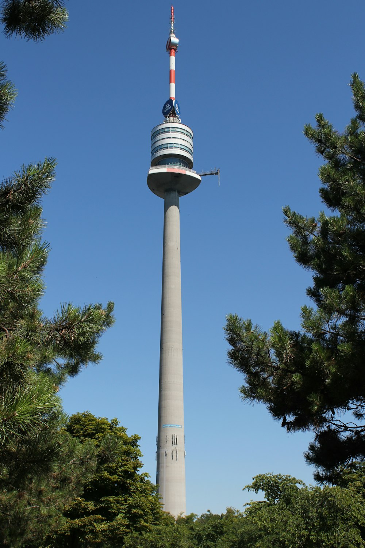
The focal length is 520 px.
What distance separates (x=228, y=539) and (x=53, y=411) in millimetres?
28838

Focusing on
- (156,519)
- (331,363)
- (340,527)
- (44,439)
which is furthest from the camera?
(156,519)

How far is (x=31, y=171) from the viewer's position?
9.27 m

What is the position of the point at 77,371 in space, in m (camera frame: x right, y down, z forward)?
(-2.59, 2.41, 12.91)

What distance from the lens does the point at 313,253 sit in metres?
14.5

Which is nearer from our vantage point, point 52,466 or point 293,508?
point 52,466

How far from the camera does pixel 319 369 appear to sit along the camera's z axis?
38.8ft

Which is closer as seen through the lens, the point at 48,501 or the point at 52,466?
the point at 52,466

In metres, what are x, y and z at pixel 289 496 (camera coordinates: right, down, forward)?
(4.55, 9.45, 22.16)

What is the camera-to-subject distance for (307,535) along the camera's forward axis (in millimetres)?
18703

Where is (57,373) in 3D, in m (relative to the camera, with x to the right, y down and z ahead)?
(-3.12, 2.49, 13.07)

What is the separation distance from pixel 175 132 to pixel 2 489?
7063 centimetres

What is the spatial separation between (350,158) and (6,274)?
1100 centimetres

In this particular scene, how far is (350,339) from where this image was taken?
39.6 ft

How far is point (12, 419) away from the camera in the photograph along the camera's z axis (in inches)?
241

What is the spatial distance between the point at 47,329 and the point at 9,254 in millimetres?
1403

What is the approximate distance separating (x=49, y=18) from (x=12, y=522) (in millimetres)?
12671

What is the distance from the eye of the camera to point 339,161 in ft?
49.3

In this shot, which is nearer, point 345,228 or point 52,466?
point 52,466

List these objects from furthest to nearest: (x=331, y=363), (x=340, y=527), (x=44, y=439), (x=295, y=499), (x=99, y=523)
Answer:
(x=99, y=523) → (x=295, y=499) → (x=340, y=527) → (x=331, y=363) → (x=44, y=439)

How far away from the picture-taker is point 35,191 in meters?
9.39

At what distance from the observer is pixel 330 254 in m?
13.9

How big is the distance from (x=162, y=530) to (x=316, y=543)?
47.7 feet
